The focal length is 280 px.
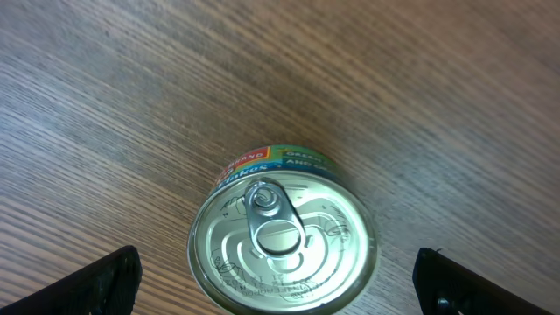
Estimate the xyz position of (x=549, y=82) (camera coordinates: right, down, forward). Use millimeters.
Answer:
(117, -32, 120)

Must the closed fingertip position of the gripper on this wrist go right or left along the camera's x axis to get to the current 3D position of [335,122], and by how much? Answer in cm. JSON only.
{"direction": "right", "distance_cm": 2.6}

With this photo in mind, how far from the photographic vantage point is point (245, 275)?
11.1cm

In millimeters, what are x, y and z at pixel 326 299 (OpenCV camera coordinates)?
(20, 58, 115)

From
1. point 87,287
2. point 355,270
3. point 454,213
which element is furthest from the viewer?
point 454,213

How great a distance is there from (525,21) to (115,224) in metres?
0.206

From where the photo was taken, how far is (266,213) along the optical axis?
10.3 centimetres

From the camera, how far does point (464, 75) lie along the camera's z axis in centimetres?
12.0

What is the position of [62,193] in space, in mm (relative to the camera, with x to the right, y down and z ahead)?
(-107, 19, 140)

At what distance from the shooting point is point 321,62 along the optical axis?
0.387 ft

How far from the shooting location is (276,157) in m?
0.114

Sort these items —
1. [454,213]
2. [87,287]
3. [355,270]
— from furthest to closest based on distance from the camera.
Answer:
1. [454,213]
2. [355,270]
3. [87,287]

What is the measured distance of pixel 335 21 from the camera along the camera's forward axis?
0.113m

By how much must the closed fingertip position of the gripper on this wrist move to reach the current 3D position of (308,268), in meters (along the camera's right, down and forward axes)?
(0.012, 0.009, 0.016)

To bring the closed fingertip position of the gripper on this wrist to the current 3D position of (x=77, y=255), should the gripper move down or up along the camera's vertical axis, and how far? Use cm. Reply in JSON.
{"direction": "down", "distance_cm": 1.9}

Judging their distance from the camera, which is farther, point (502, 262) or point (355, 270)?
point (502, 262)

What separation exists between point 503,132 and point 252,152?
0.376 ft

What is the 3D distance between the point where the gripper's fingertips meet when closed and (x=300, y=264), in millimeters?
20

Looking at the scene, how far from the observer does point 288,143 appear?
130mm

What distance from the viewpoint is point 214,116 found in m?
0.126

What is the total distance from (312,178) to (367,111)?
44 millimetres

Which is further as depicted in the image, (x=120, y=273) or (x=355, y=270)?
(x=355, y=270)

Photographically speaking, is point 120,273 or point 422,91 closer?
point 120,273

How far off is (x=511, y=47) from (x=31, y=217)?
0.779 feet

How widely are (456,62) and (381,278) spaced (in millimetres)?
115

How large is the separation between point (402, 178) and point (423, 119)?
30mm

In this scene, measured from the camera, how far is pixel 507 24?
113 mm
